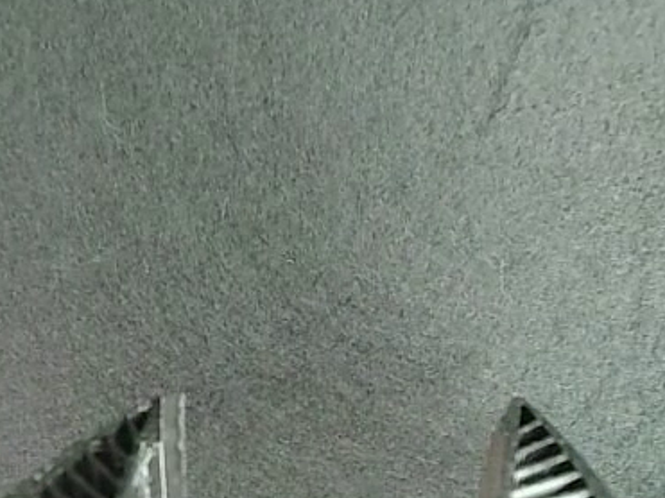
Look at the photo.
**Say the depth of point [414, 88]. In centimeters, please. Leave out the unit.**
22.9

**Could you work out the distance between point [253, 140] and point [285, 24] in centimeters? Leave out the unit.**
3.2

**How far into the scene is point [76, 210], counting from the camera in centimeters? Leave out the unit.**
23.0

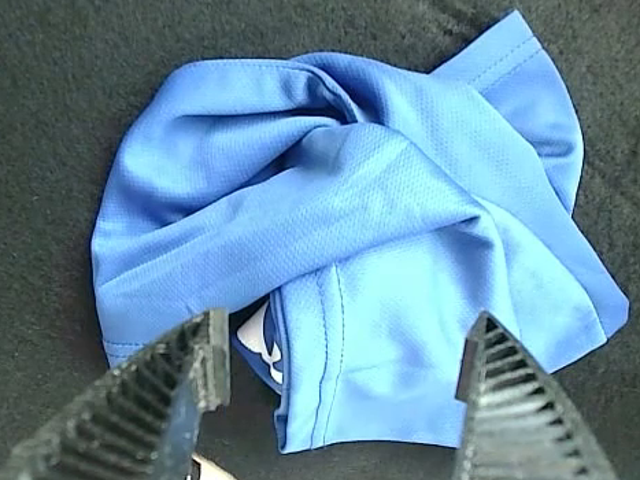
**Say the depth of the blue shirt at [361, 268]. In centimeters, please. Leave out the unit.**
24.7

**Could you work out the distance between point [459, 3] and the blue shirt at [361, 268] in centimeters? Leave out the unit.**
12.5

**How far into the scene is point [566, 435], counting from the camera in centimeters? Leave out the unit.**
9.5

